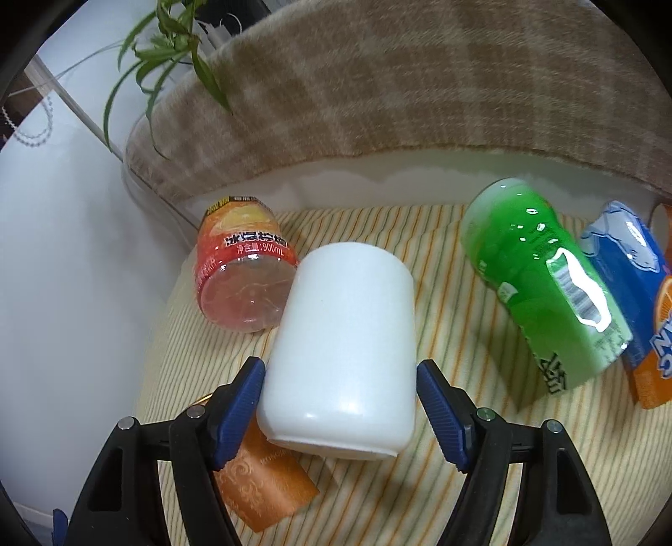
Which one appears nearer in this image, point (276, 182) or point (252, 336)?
point (252, 336)

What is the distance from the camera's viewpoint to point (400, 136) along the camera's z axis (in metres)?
0.16

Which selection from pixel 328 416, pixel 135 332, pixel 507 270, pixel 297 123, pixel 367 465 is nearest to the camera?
pixel 328 416

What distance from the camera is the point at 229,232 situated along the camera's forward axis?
0.560 ft

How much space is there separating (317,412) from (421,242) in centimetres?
15.8

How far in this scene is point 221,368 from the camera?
8.62 inches

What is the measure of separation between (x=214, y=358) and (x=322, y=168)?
0.680 ft

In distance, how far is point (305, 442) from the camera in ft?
0.28

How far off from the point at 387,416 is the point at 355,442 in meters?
0.01

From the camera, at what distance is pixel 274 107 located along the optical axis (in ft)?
0.51

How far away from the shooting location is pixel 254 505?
9.8cm

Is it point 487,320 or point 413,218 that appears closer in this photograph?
point 487,320

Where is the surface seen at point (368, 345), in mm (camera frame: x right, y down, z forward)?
(12, 22, 101)

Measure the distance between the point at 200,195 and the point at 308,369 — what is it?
30.3 centimetres

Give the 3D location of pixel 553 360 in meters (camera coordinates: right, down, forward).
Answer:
(0.106, 0.035, 0.090)

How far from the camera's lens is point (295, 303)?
12.1cm

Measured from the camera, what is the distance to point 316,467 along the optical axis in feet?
0.48

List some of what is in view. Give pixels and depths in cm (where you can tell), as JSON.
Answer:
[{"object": "white cup", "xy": [342, 353], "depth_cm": 9.8}, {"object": "red-labelled bottle", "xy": [244, 273], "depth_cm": 16.7}, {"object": "blue-orange bottle", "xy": [634, 302]}, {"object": "striped cloth", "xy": [462, 319], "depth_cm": 15.8}, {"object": "green bottle", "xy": [542, 294], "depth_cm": 9.6}]
